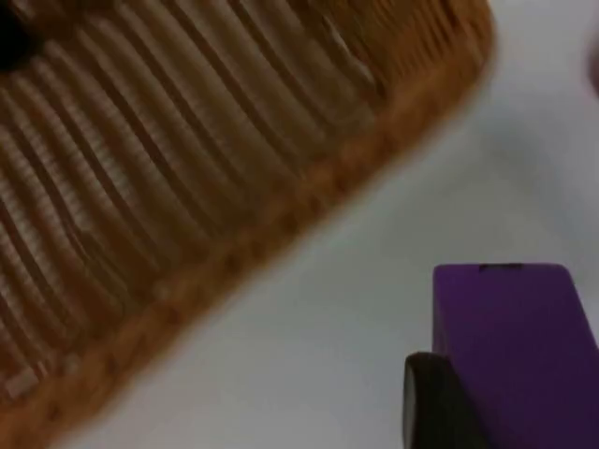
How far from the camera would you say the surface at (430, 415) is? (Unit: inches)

Around 3.5 in.

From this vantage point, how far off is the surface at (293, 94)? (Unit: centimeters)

Around 39.6 cm.

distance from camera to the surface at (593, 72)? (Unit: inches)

Around 15.8 in.

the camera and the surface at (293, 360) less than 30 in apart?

Yes.

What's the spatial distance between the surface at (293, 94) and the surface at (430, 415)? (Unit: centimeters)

Around 33.4 cm.

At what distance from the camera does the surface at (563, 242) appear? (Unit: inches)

Around 14.9 in.

